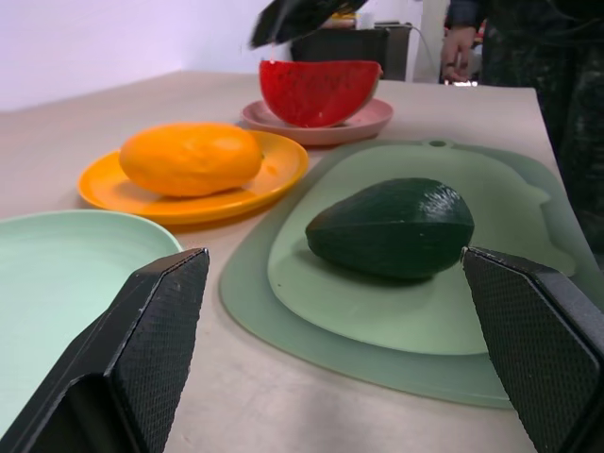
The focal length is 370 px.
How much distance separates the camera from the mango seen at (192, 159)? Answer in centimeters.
Close to 28.5 centimeters.
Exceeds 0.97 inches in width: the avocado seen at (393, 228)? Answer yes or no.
yes
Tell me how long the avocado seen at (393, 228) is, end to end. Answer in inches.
3.6 inches, roughly.
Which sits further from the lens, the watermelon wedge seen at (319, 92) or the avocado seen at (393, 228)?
The more distant is the watermelon wedge.
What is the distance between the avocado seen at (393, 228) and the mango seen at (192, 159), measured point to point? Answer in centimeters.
That's roughly 17.1 centimeters.
